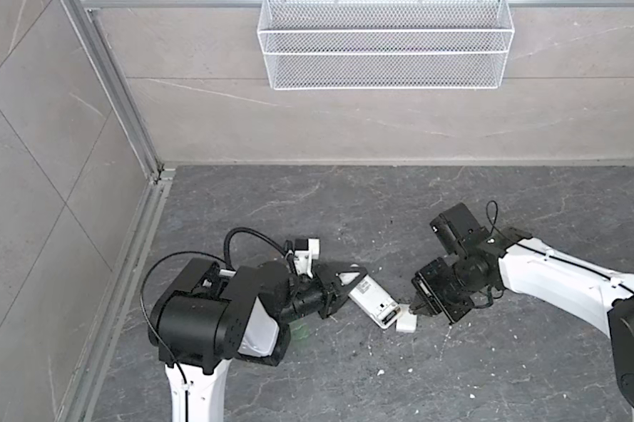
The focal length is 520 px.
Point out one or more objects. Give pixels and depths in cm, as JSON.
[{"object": "white wire mesh basket", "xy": [299, 50], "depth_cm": 95.5}]
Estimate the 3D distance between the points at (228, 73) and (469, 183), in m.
0.579
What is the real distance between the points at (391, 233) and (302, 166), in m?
0.285
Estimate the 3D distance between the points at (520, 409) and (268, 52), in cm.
74.3
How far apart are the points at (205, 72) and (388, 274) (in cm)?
55.9
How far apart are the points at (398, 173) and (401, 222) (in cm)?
15.0
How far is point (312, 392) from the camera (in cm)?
89.0
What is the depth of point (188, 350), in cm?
58.2
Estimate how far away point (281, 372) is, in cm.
91.2
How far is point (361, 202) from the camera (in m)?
1.161
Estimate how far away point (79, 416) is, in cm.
88.5
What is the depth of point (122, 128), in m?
1.138
